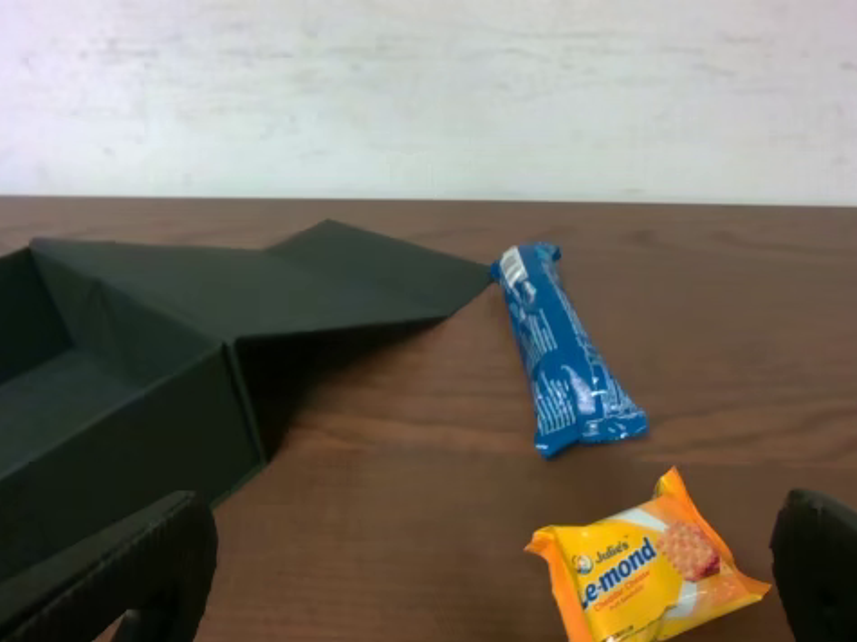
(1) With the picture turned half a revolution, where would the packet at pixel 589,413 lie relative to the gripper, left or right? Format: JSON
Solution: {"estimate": "left"}
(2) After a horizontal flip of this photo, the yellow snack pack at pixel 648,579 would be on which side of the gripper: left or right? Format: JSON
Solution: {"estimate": "left"}
